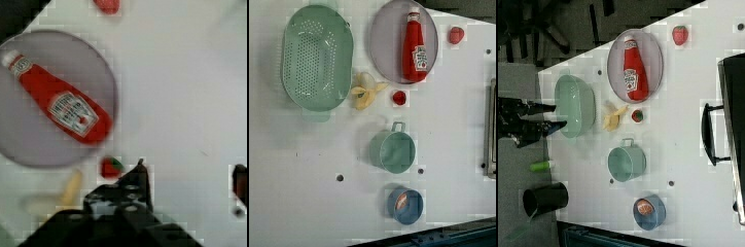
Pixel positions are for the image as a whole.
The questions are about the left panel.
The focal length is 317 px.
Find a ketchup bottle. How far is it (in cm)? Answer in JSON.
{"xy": [57, 105], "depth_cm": 46.9}
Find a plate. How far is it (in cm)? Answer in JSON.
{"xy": [4, 128], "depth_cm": 50.1}
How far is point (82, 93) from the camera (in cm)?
49.8
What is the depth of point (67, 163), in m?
0.504
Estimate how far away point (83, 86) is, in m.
0.499
